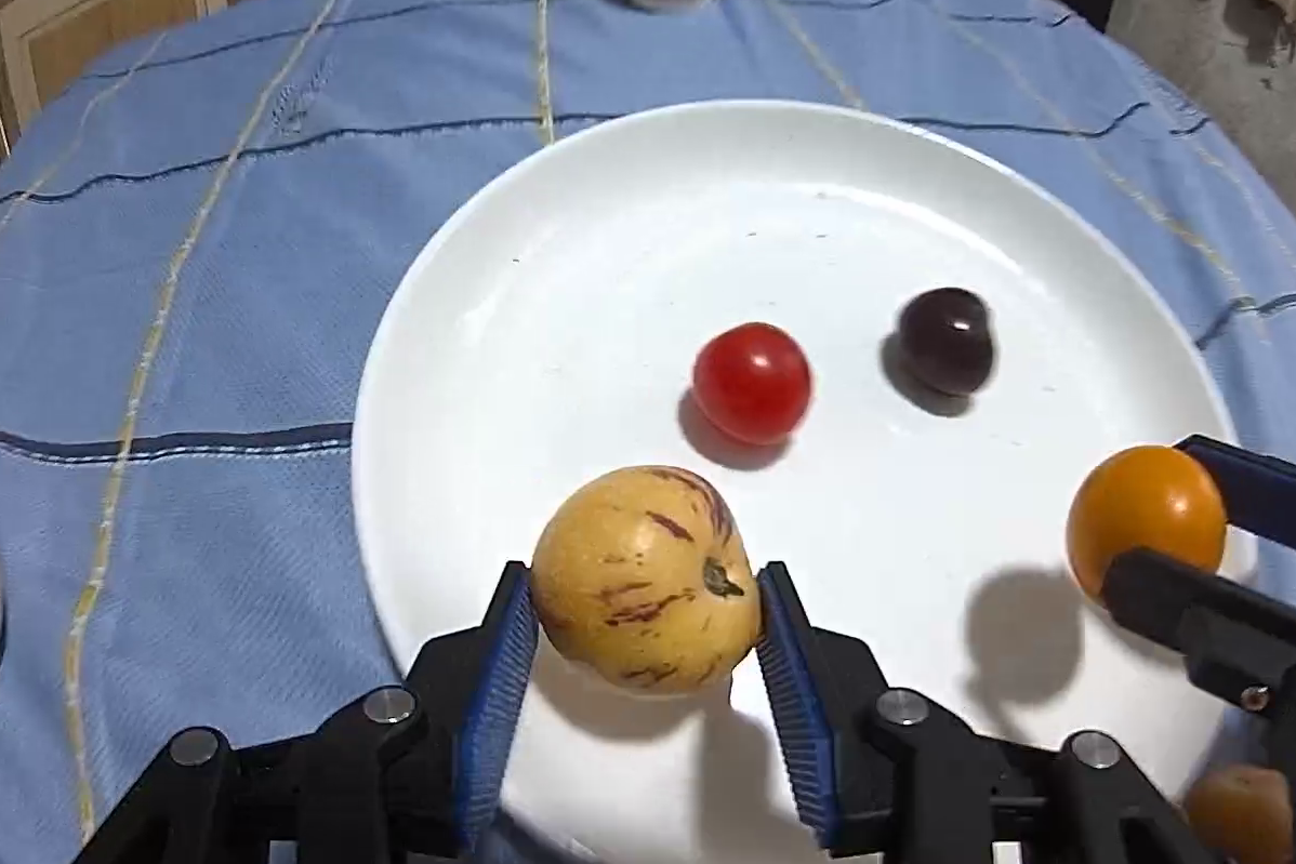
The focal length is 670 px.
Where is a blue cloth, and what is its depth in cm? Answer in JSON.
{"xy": [166, 310], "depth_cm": 20.5}
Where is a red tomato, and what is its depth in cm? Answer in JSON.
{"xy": [752, 383], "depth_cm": 15.8}
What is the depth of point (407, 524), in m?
0.134
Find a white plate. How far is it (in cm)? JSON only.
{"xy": [544, 268], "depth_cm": 19.5}
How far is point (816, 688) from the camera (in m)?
0.082
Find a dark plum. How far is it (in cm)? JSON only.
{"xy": [947, 341], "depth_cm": 17.3}
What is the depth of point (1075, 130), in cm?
32.1
